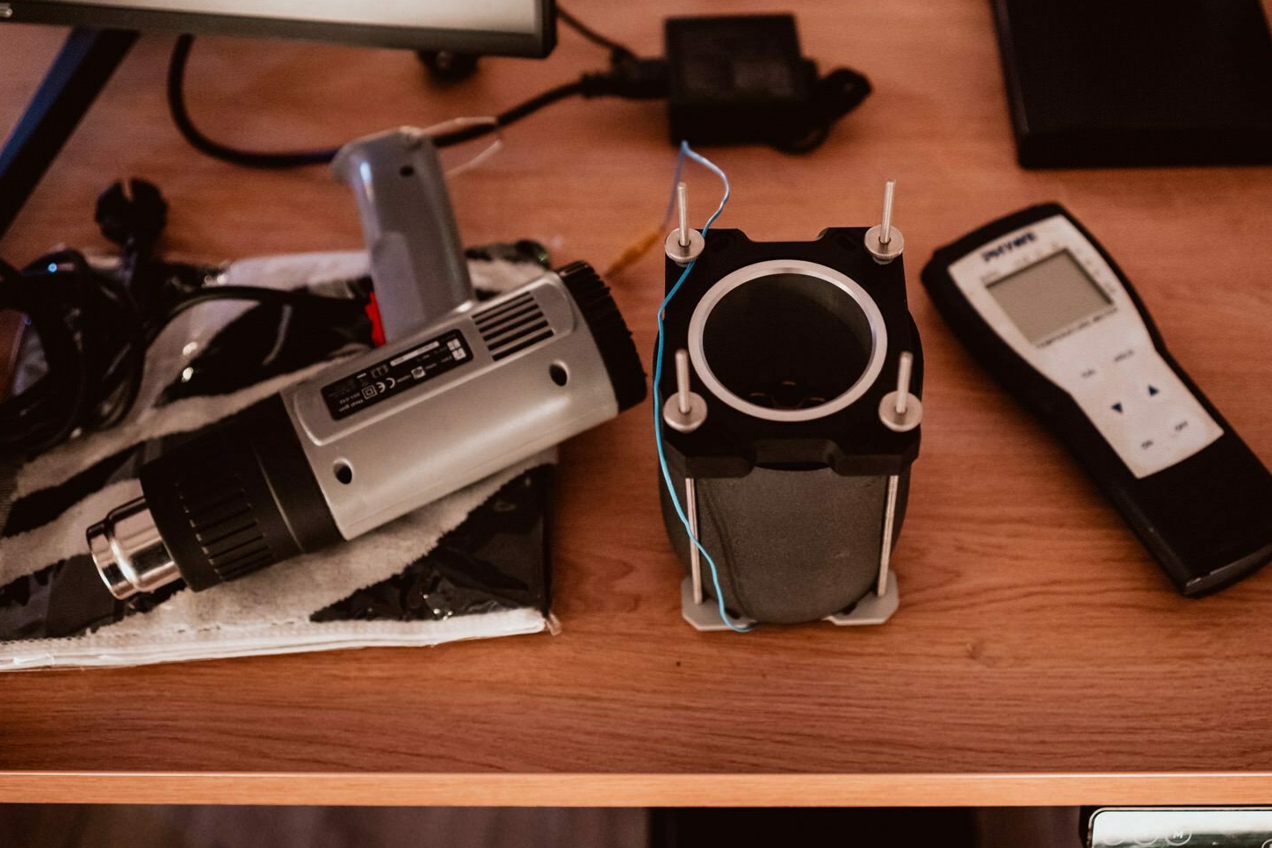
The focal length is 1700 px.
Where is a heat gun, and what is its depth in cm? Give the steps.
Location: (381, 397)
Endpoints: (108, 584), (589, 266)
Apparent size = sqrt((589 - 108)^2 + (584 - 266)^2) = 577 px
True size: about 25.3 cm
Distance from the camera = focal length * true size / apparent size = 1700 * 25.3 / 577 = 74.5 cm
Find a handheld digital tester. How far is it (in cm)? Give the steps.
Location: (1113, 393)
Endpoints: (974, 234), (1258, 564)
Apparent size = sqrt((1258 - 974)^2 + (564 - 234)^2) = 435 px
True size: about 20.2 cm
Distance from the camera = focal length * true size / apparent size = 1700 * 20.2 / 435 = 78.9 cm
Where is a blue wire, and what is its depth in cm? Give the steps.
Location: (659, 358)
Endpoints: (682, 143), (726, 625)
Apparent size = sqrt((726 - 682)^2 + (625 - 143)^2) = 484 px
True size: about 19.4 cm
Distance from the camera = focal length * true size / apparent size = 1700 * 19.4 / 484 = 68.1 cm
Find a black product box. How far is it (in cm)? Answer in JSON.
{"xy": [1138, 55], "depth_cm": 90.4}
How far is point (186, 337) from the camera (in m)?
0.838
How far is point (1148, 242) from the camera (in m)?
0.867
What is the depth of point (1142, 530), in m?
0.749
